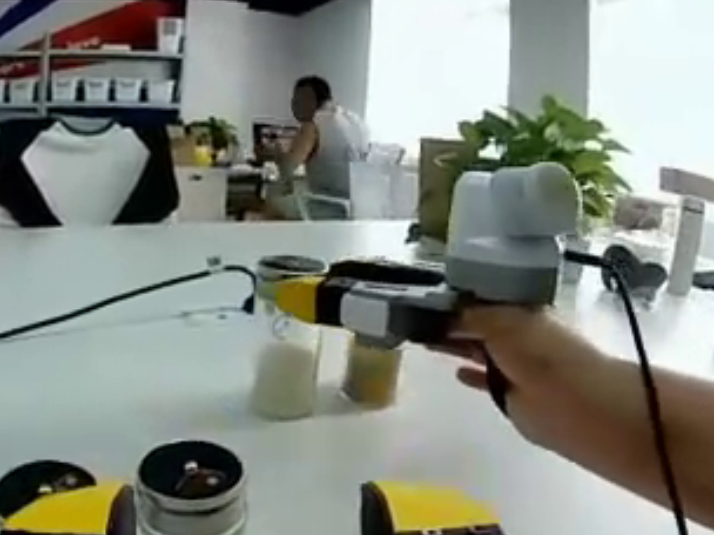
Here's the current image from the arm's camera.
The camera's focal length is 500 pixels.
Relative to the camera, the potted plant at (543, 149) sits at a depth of 0.948 m.
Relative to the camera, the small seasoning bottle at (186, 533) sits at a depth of 0.160 m.
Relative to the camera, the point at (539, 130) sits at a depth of 0.956 m.
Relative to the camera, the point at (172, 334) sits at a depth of 0.501 m.
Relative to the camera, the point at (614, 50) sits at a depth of 2.295 m.
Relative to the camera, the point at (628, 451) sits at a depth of 0.203 m.
